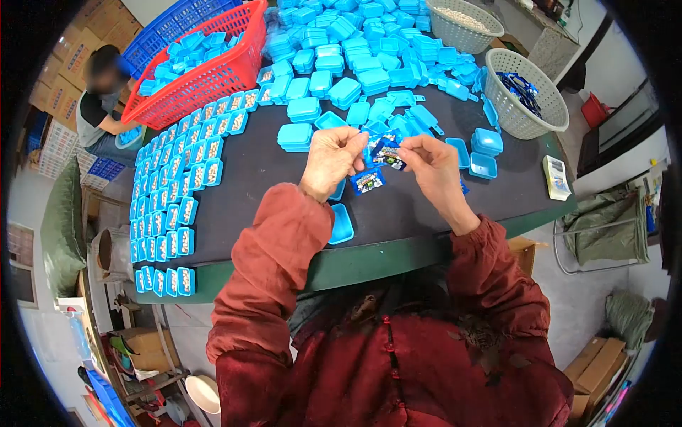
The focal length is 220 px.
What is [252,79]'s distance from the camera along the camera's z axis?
40.7cm

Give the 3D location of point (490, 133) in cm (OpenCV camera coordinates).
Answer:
(27.2, -15.8, 31.7)

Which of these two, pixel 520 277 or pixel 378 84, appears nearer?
pixel 520 277

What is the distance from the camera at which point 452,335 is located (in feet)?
0.71

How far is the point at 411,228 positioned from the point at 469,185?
0.14 meters

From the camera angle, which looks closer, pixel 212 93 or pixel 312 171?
pixel 312 171

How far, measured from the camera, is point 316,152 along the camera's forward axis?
25.2cm

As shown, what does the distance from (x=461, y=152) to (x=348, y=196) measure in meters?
0.23

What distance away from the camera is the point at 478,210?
33.4cm

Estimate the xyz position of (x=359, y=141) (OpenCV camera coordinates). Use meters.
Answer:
(0.019, -0.101, 0.275)

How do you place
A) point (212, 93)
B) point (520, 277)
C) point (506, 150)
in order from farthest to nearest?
point (212, 93)
point (506, 150)
point (520, 277)

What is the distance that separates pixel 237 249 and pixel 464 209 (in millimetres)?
297

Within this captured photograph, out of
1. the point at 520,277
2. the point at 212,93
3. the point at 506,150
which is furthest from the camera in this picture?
the point at 212,93

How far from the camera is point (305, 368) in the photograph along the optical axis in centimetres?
21.6

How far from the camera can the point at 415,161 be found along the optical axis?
0.845ft

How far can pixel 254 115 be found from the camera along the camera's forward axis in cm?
42.1

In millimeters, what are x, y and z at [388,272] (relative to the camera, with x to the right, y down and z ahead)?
(69, 83, 331)

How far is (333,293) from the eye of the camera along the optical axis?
1.602 ft

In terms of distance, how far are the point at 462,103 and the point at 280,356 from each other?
0.57 m

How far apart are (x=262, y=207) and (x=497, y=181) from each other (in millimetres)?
415

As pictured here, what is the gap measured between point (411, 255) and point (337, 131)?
0.705 feet

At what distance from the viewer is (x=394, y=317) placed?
26.6cm

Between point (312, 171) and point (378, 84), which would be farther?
point (378, 84)
